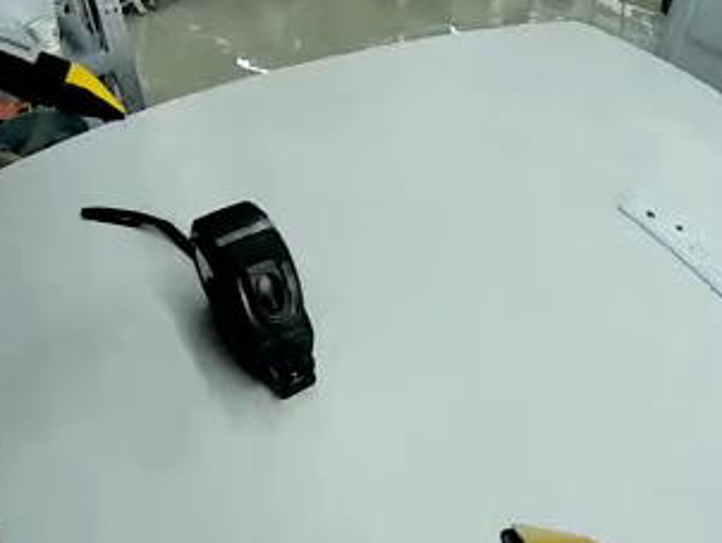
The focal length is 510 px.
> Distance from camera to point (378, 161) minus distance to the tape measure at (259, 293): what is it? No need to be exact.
Roughly 21 centimetres.
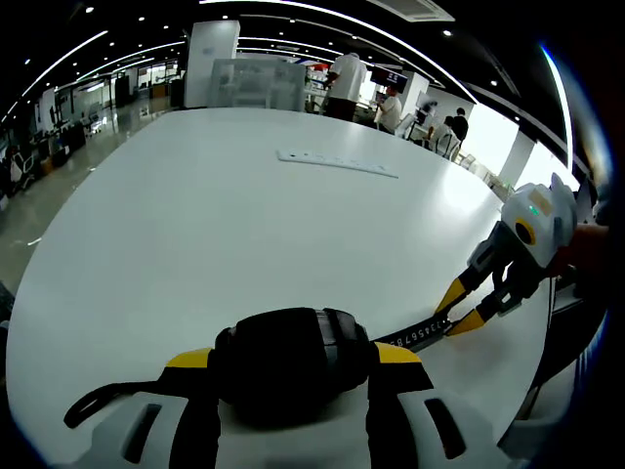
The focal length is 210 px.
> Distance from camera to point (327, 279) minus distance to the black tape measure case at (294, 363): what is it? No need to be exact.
Roughly 12 centimetres.
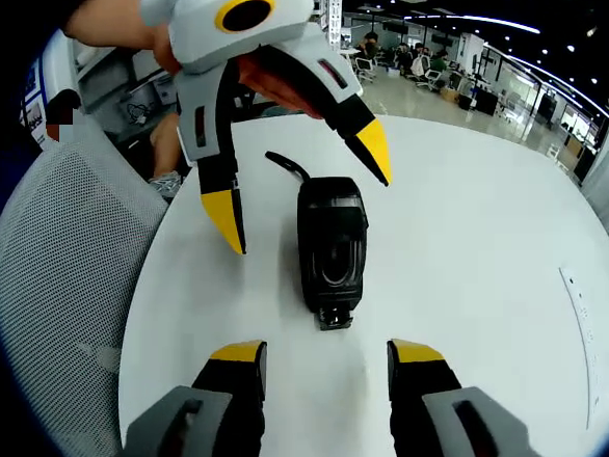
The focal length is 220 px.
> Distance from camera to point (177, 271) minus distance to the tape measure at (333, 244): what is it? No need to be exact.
Roughly 7 centimetres.
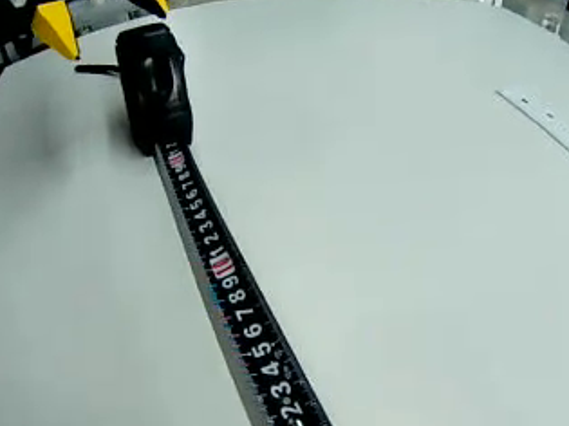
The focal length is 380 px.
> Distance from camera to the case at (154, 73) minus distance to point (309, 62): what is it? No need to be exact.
Roughly -15 centimetres.
